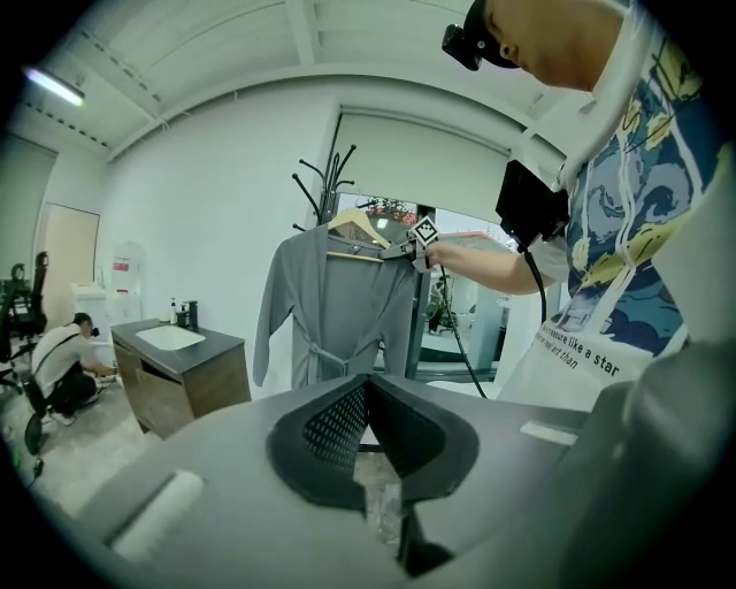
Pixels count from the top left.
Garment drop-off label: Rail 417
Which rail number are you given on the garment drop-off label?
Rail 417.

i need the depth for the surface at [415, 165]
1077 millimeters

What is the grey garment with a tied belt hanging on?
It is hanging on a light-coloured clothes hanger.

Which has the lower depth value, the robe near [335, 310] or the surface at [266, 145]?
the robe near [335, 310]

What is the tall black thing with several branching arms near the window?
It is a coat rack.

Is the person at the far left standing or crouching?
That person is crouching down near the floor.

